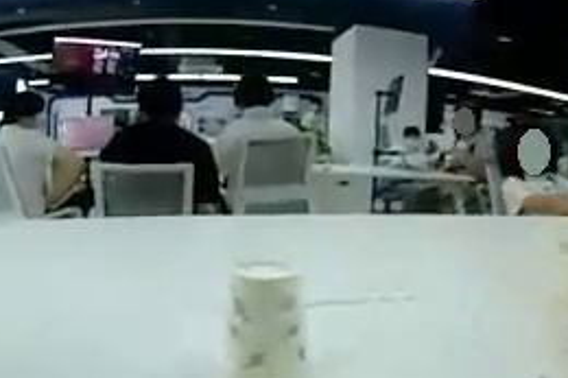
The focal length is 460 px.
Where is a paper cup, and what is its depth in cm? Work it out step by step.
Pixel: (265, 309)
Opposite edges: (228, 326), (304, 326)
Apparent span = 304 - 228 = 76 px
Actual span: about 5.4 cm
Distance = focal length * actual span / apparent span = 460 * 5.4 / 76 = 32.7 cm
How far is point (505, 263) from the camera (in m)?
0.722
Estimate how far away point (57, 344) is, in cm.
35.1
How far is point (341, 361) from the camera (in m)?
0.374
